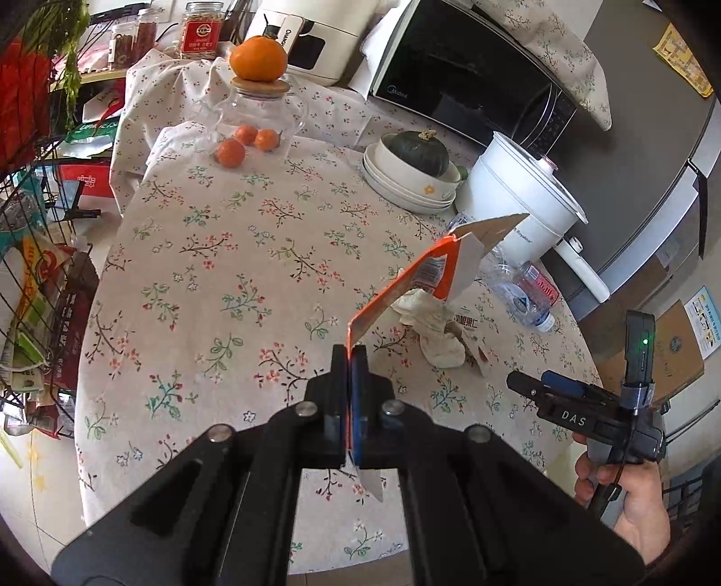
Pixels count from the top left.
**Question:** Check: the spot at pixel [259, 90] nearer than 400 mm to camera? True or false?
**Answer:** true

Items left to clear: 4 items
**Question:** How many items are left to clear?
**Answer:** 4 items

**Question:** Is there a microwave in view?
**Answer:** Yes, a black microwave is at the back of the table.

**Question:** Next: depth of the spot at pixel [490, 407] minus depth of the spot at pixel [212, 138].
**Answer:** roughly -90 mm

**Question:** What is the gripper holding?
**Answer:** It is holding an open orange and white cardboard piece or box.

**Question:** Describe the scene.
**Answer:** A table with a floral cloth holds a glass jar, stacked bowls, a white electric pot, a plastic bottle and some crumpled white material. A microwave stands at the back beside a grey appliance, and a wire rack is on the left. A hand holding another black gripper device is visible on the right.

